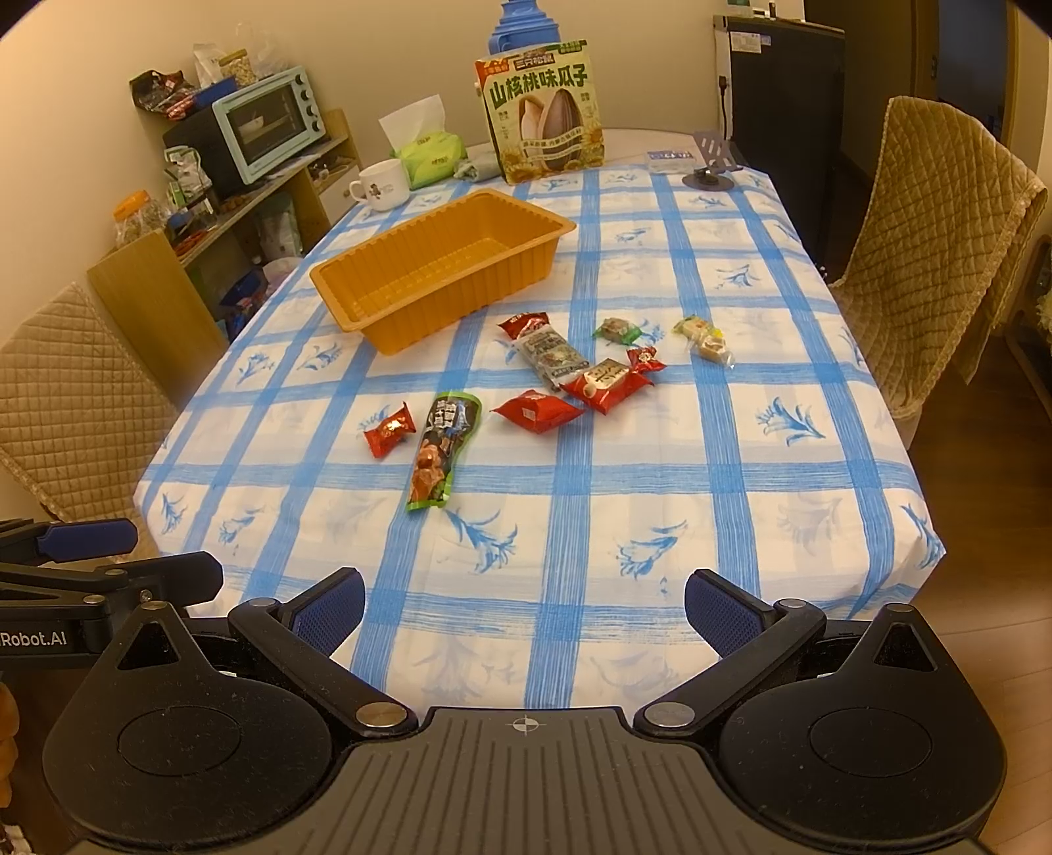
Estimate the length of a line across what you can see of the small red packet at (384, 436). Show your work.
Physical size ≈ 4.6 cm
Edge pixels: (369, 448), (411, 417)
Size in the image = √((411 - 369)² + (448 - 417)²) = 52 px
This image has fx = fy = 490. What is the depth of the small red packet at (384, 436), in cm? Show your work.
Distance = focal length · physical size / size in the image = 490 · 4.6 / 52 = 43.3 cm
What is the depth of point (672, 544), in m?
0.32
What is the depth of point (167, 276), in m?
0.86
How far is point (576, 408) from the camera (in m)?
0.39
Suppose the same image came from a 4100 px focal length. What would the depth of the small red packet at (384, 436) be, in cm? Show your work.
Distance = focal length · physical size / size in the image = 4100 · 4.6 / 52 = 362.7 cm
